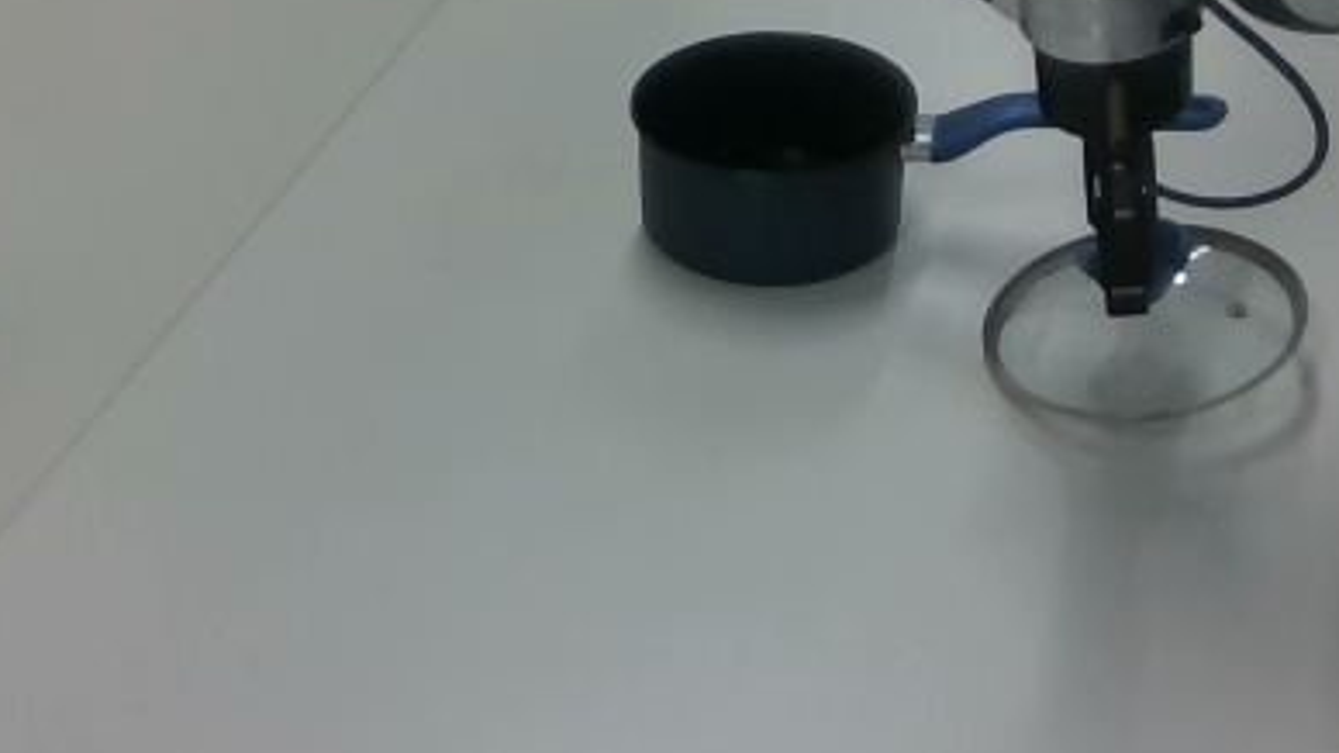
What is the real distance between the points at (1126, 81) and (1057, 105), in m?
0.040
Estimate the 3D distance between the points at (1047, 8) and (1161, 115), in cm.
8.9
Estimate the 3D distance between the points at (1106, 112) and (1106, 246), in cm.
6.9
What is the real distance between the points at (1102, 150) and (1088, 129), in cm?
1.4
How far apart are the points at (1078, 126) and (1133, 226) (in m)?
0.056
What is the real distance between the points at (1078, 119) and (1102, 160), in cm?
2.7
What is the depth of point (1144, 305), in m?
1.115
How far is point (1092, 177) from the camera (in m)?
1.073
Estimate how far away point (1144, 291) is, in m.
1.108
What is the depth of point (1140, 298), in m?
1.102
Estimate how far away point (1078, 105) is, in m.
1.028
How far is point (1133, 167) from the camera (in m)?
1.043
